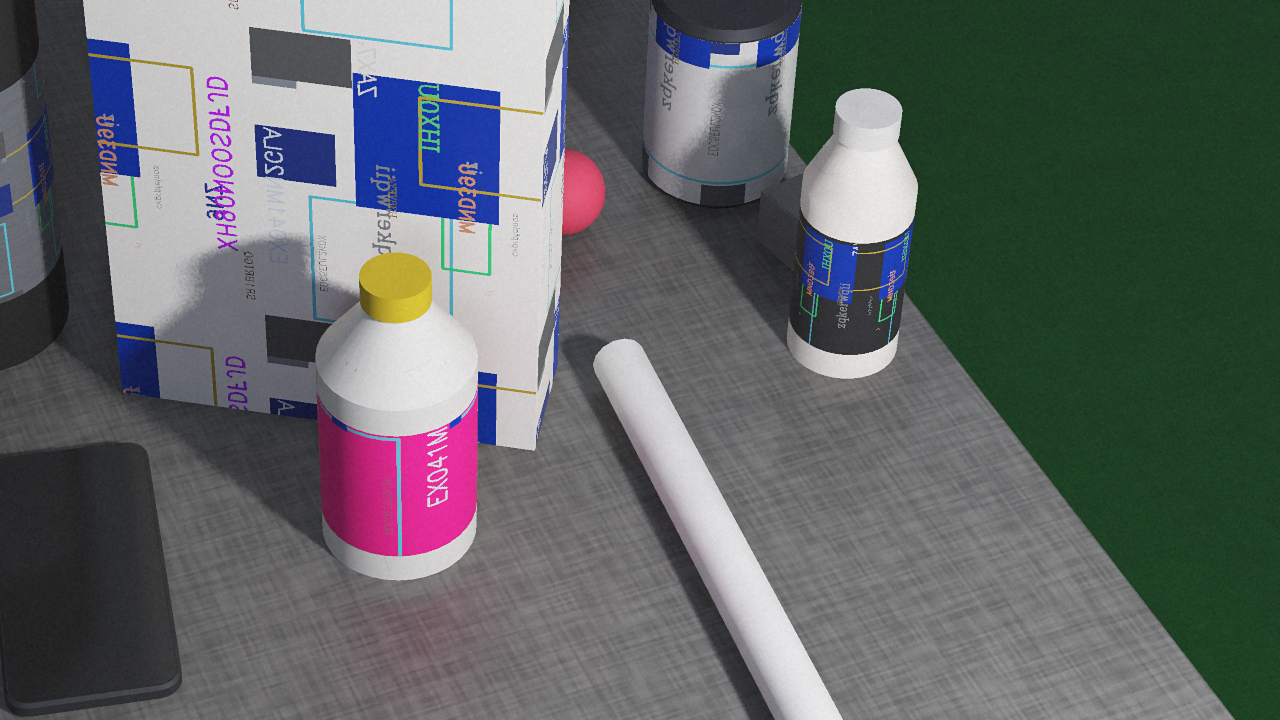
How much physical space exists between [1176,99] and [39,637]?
2122mm

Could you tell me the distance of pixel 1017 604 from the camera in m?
1.313

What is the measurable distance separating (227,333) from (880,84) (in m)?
1.898

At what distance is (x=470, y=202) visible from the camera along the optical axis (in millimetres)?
1279

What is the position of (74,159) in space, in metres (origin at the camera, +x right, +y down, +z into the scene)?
(-0.286, -0.101, 1.516)

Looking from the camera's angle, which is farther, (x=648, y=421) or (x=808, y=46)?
(x=808, y=46)

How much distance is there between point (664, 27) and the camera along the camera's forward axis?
144.8cm

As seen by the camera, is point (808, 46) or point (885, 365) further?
point (808, 46)

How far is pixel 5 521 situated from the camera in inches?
51.70

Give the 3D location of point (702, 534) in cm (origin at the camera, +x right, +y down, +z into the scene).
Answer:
(2.7, 7.6, 130.4)

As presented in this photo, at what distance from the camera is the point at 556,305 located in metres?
1.379

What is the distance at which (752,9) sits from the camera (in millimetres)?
1448

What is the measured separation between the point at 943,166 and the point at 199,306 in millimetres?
1815

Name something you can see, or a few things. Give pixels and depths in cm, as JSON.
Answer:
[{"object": "bottle", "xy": [397, 427], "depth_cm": 124.7}]

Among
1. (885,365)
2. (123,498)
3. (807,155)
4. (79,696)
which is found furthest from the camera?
(807,155)

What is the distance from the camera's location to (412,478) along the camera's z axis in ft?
4.159

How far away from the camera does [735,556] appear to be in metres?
1.292

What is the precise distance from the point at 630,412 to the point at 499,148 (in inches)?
6.48
